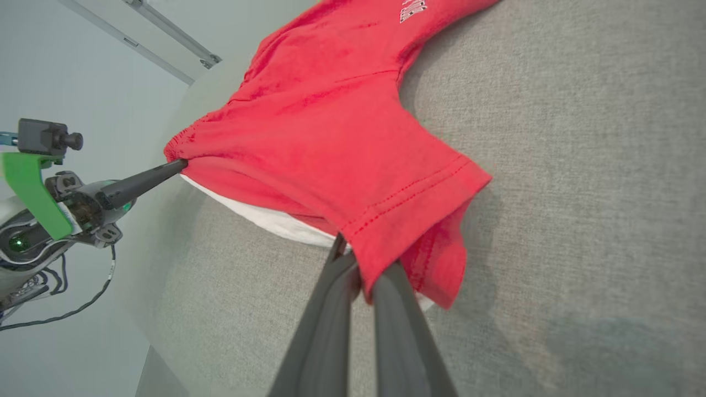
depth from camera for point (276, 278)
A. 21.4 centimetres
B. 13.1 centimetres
A

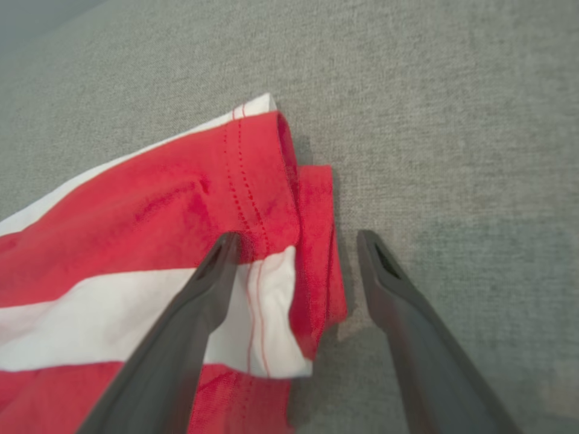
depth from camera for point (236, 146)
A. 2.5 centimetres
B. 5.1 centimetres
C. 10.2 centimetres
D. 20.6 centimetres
C

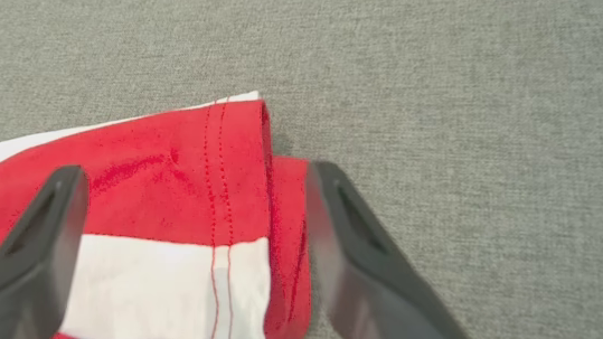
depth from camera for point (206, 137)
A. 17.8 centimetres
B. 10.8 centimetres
A

